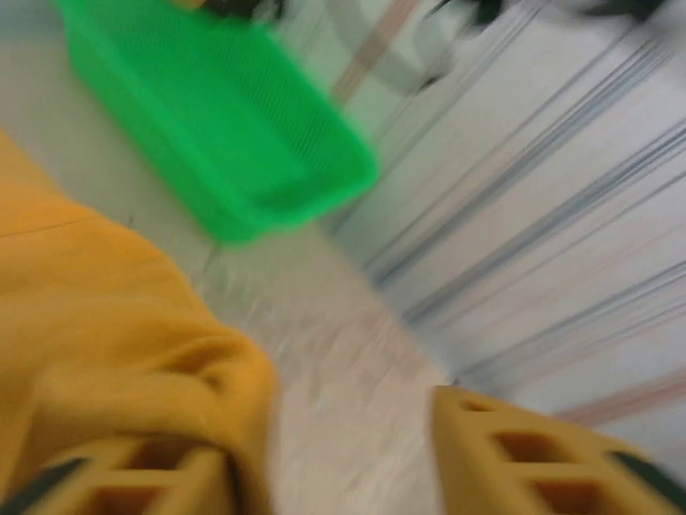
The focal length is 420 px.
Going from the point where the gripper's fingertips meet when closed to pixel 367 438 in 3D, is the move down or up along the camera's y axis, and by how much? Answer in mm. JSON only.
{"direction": "down", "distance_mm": 154}

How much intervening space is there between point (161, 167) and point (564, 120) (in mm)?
428

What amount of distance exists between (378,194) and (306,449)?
1.115ft

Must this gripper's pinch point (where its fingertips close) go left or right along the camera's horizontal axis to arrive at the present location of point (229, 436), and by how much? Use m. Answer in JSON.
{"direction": "left", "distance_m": 0.019}

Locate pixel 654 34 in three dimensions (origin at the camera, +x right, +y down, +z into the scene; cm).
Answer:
(28.4, -19.8, 37.3)

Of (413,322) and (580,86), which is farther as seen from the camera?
(413,322)

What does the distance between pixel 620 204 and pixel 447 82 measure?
0.229 meters

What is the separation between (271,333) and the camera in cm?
43.5

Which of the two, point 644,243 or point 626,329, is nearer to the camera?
point 644,243

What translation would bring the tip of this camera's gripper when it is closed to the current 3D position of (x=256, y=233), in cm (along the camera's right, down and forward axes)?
(-8.4, -5.6, 33.3)

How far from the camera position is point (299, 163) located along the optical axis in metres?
0.600

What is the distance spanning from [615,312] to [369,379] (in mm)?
290

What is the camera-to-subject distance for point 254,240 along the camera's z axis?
0.478m

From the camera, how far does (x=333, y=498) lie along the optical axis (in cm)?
37.4

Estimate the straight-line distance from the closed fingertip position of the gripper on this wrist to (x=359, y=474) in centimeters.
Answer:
35.5

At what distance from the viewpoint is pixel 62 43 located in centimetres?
49.5

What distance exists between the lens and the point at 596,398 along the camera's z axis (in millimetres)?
515

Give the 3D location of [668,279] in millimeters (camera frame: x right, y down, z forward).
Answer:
(343, 26, 430)

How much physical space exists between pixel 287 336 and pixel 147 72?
0.396 m

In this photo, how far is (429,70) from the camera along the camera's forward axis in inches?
19.26

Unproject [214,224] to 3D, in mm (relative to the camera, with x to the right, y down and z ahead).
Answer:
(-128, -31, 431)

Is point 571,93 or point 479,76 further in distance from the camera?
point 479,76

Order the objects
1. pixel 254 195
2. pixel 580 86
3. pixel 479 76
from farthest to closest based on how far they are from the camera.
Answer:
pixel 254 195
pixel 479 76
pixel 580 86

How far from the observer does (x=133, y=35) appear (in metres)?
0.530

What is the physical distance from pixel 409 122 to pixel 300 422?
370 millimetres

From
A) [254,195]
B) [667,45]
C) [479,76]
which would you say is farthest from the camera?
[254,195]

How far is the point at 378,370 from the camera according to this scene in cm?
48.8
